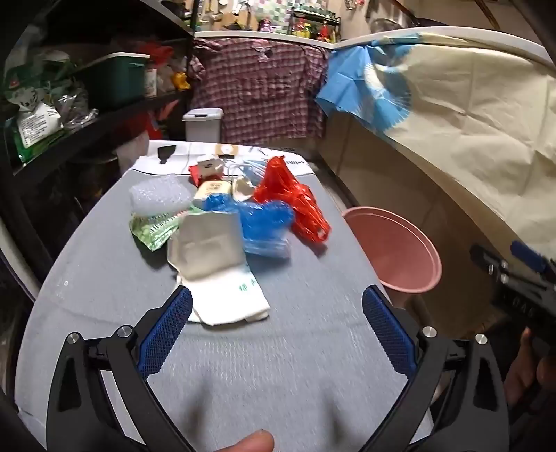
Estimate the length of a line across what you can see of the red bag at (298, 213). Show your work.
Actual size ≈ 13.0 cm
Opposite edges: (264, 173), (322, 241)
Size in pixels = √((322 - 264)² + (241 - 173)²) = 89 px
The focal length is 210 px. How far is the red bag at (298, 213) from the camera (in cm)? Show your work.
Distance from the camera = focal length × actual size / size in pixels = 210 × 13.0 / 89 = 30.7 cm
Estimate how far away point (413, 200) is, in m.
0.539
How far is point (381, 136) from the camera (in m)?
0.598
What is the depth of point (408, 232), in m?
0.459
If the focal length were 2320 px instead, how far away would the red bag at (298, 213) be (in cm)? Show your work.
Distance from the camera = focal length × actual size / size in pixels = 2320 × 13.0 / 89 = 338.9 cm
